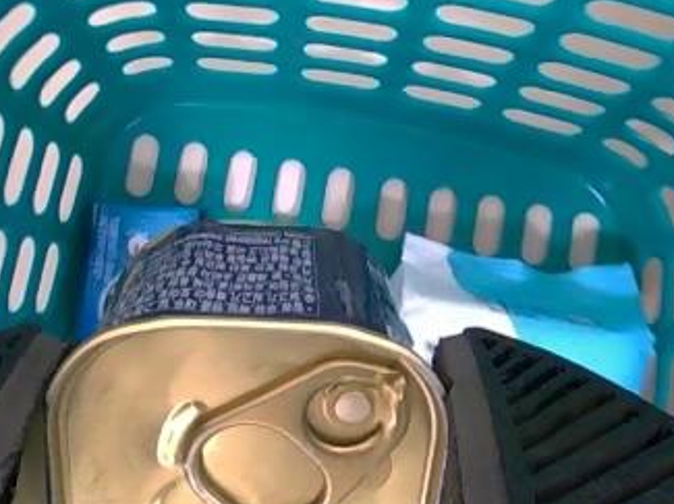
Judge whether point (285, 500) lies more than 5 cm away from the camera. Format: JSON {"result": true}
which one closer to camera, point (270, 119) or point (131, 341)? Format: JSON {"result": "point (131, 341)"}
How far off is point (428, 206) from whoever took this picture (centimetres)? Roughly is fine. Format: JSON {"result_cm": 30}
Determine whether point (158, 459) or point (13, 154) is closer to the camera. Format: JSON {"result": "point (158, 459)"}
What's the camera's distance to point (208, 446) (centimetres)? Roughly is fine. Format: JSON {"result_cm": 11}
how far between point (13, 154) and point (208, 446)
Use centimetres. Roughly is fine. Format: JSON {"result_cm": 15}
